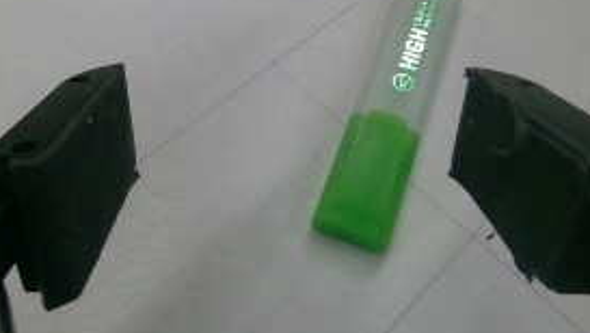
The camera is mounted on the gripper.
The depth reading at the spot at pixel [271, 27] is 19 cm.
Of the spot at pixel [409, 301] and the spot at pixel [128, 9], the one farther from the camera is the spot at pixel [128, 9].
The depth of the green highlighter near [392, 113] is 16 cm.
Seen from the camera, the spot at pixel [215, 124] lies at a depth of 17 cm.
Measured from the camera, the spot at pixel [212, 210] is 15 cm away.
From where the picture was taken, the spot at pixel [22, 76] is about 17 cm away.
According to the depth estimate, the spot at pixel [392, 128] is 15 cm from the camera.
